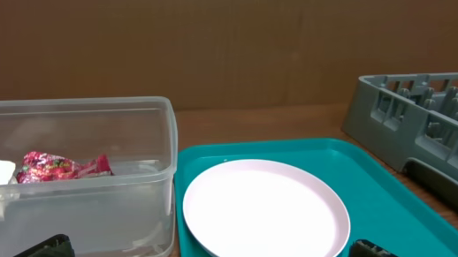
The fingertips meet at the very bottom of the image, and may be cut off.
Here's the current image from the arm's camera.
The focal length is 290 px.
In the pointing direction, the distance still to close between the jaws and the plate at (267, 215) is 19.9 cm.
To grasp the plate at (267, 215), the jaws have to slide right.
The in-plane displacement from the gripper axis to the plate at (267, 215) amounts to 6.5 cm right and 14.7 cm down.
